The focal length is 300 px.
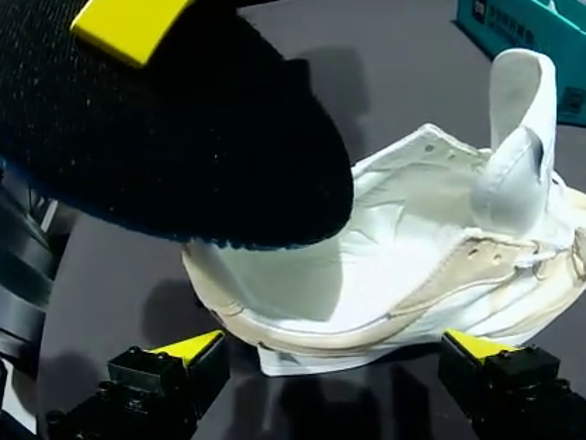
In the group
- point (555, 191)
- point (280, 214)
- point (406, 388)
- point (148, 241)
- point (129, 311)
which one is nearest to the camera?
point (280, 214)

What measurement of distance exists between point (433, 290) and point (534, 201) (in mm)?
53

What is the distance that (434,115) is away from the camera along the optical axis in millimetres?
296

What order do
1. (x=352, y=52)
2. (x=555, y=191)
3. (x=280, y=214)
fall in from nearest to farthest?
1. (x=280, y=214)
2. (x=555, y=191)
3. (x=352, y=52)

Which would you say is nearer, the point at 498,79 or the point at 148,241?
the point at 498,79

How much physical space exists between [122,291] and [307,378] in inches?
7.46

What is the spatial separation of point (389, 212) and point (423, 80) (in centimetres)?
27.6

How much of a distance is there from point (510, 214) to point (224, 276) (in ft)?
0.356

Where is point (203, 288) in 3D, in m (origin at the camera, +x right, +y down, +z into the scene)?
(-0.038, 0.028, 0.117)

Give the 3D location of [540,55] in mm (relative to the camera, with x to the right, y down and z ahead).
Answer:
(79, -57, 62)

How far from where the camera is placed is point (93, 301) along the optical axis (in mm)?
248

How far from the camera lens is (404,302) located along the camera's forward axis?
10.3 centimetres

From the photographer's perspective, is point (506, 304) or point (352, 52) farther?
point (352, 52)

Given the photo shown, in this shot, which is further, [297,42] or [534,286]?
[297,42]

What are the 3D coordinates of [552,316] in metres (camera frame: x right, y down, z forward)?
(0.165, 0.063, 0.129)

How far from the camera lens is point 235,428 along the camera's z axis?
167 mm

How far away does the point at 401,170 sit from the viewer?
0.144 metres

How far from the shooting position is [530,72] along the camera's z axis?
0.069m

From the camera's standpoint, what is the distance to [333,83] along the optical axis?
0.362 m

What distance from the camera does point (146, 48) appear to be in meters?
0.051

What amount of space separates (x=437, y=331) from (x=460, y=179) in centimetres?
7.9

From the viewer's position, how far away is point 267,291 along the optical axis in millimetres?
127

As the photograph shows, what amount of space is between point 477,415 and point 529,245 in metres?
0.077
